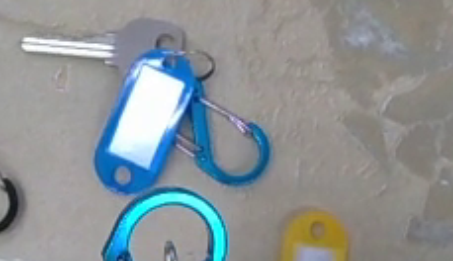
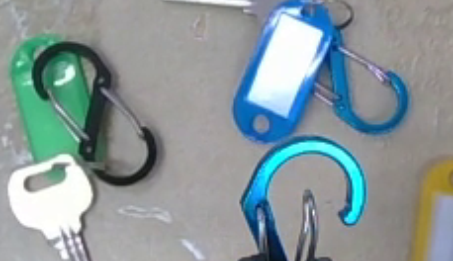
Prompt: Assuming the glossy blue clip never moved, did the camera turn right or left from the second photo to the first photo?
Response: right

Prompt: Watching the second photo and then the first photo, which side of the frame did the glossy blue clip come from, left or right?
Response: right

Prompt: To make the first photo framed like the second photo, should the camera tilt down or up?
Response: down

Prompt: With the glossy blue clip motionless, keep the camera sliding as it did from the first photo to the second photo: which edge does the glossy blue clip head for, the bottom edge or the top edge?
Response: the top edge

